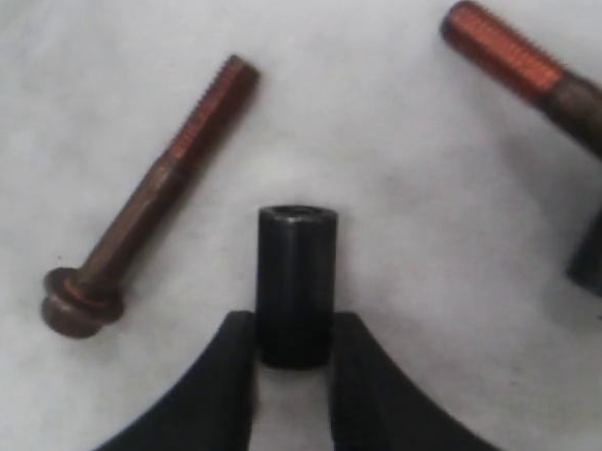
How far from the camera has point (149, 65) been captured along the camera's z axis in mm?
122

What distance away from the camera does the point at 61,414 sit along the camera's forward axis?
0.142 meters

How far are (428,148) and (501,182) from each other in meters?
0.018

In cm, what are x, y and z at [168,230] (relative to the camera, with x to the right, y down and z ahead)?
(-3.4, 0.1, 12.8)

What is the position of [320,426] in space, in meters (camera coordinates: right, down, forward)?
(0.005, 0.051, 0.132)

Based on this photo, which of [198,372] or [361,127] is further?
[361,127]

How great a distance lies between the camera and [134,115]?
124 mm

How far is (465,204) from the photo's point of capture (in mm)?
117

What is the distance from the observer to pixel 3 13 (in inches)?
4.90

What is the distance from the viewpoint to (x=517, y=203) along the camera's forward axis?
0.115 meters

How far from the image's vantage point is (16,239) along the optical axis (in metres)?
0.135

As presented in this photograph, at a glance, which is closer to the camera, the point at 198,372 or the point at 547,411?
the point at 198,372

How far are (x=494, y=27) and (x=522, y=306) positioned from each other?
0.062m

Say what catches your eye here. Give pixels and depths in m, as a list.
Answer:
- copper bolt (127, 232): 0.118 m
- short black sleeve (297, 273): 0.107 m

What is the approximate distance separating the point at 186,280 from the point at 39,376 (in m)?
0.051

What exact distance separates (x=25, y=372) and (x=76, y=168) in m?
0.059

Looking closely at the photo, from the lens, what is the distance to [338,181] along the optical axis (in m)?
0.120

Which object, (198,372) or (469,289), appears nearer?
(198,372)
